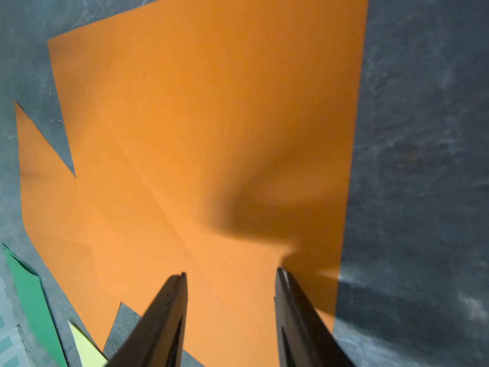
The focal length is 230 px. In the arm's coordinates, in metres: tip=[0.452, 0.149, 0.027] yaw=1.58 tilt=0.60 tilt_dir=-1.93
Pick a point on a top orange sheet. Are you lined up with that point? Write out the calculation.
Top orange sheet: at (209, 85)
Where the gripper would land if lowered straight down: (247, 271)
Error right in the picture ≈ -0.018 m
Error up in the picture ≈ 0.078 m
Picture right, in the arm's axes = (cos(yaw), sin(yaw)) = (cos(1.58), sin(1.58)) = (-0.009, 1.000)
Picture up, in the arm's axes = (-sin(yaw), cos(yaw)) = (-1.000, -0.009)
Move = error right × picture right + error up × picture up = -0.018 × (-0.009, 1.000) + 0.078 × (-1.000, -0.009) = (-0.078, -0.019) m
Target = tip + move = (0.452, 0.149) + (-0.078, -0.019) = (0.374, 0.130) m
Distance to move = √((-0.078)² + (-0.019)²) = 0.080 m
Lined up (within 0.02 m)? 0.080 ≥ 0.02, so no
